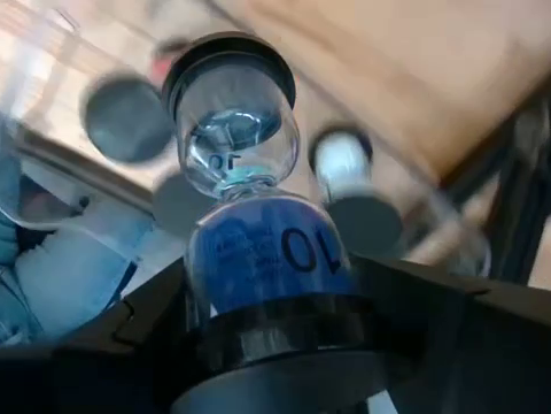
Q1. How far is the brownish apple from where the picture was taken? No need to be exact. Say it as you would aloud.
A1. No brownish apple visible.

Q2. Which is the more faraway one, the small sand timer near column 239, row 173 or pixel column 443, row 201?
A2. Pixel column 443, row 201.

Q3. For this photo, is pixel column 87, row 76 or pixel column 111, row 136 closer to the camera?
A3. Pixel column 111, row 136.

